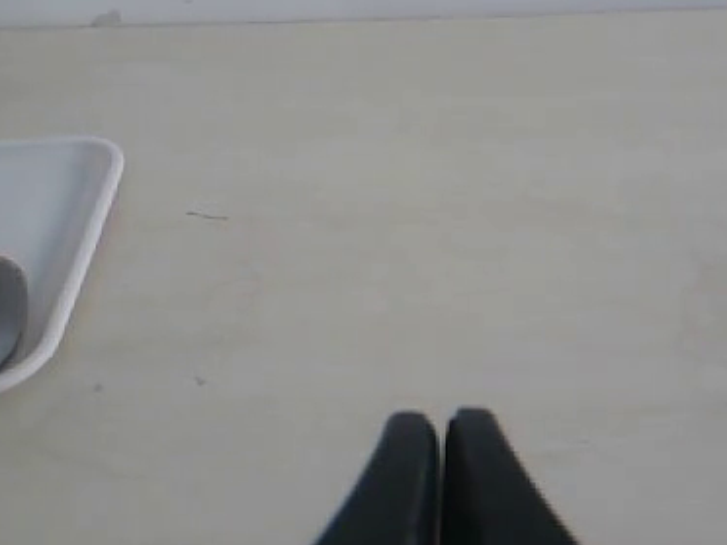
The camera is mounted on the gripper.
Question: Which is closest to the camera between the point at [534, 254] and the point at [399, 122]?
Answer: The point at [534, 254] is closest.

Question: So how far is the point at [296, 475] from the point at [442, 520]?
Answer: ~26 cm

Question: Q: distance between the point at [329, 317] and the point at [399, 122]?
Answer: I get 17 cm.

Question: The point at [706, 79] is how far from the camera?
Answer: The point at [706, 79] sits about 56 cm away.

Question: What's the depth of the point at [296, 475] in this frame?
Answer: The depth is 35 cm.

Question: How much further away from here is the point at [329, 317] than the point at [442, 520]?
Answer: Roughly 32 cm.

